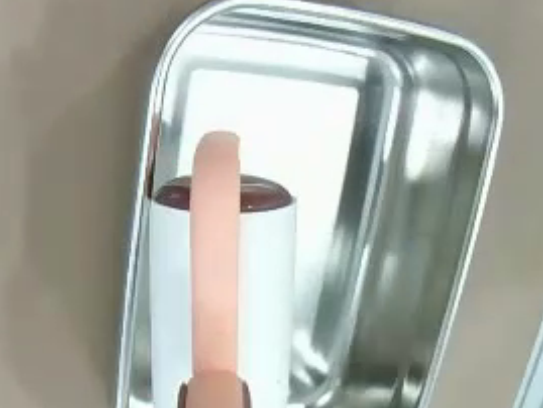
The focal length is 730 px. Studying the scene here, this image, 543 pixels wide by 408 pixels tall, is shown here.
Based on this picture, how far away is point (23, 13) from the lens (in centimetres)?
23.4

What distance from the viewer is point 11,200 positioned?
251 mm

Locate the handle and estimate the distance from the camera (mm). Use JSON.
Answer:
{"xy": [214, 404], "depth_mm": 148}

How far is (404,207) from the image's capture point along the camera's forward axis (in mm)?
296

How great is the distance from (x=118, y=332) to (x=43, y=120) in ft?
0.294

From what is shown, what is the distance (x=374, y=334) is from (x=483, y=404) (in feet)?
0.367

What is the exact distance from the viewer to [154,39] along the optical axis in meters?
0.255

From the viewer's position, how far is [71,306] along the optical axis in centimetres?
27.1

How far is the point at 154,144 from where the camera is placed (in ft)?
0.680

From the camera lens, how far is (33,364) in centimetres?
27.2

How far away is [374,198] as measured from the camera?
0.304 metres

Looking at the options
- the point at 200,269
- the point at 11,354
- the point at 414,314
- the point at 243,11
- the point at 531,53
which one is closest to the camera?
the point at 200,269

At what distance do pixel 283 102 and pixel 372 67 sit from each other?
3.9 centimetres

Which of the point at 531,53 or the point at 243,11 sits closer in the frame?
the point at 243,11

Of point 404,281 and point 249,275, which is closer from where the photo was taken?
point 249,275

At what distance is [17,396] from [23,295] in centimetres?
4.4

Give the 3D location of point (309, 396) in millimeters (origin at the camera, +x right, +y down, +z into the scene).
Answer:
(18, 86, 321)

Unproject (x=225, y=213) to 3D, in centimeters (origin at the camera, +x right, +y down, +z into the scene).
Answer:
(-1.1, 0.2, 17.0)
